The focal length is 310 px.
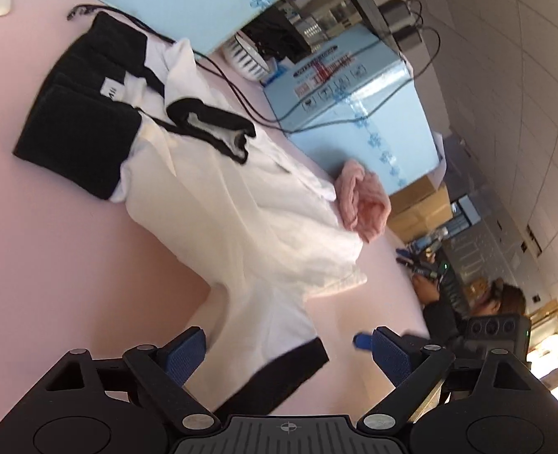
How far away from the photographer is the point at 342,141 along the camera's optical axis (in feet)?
2.09

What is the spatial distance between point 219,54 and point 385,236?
29.54 inches

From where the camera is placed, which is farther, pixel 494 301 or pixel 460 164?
pixel 460 164

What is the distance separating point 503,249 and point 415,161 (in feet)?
16.52

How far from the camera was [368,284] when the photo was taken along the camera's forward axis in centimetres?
51.7

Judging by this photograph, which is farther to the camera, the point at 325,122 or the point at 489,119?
the point at 489,119

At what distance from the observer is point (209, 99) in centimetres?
30.3

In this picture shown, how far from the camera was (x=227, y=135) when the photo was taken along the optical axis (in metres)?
0.32

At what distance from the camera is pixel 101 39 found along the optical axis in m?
0.22

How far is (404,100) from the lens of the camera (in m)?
0.57

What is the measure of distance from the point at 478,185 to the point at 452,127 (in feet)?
4.20

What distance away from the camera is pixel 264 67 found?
0.56m

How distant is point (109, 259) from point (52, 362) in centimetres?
6.7

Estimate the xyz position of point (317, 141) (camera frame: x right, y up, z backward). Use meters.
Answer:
(0.078, 0.177, -0.616)

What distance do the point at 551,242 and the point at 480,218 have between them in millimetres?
1628

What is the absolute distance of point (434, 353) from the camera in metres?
0.09

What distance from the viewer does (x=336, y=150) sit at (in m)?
0.66

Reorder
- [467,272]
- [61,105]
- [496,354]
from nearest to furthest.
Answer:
[496,354]
[61,105]
[467,272]

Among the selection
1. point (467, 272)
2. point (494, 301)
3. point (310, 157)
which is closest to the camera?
point (310, 157)

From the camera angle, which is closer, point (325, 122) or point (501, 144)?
point (325, 122)

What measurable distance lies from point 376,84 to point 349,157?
203mm

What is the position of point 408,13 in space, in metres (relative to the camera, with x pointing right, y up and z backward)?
(0.258, 0.447, -0.485)

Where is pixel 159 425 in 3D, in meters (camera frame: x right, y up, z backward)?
(-0.027, -0.043, -0.054)
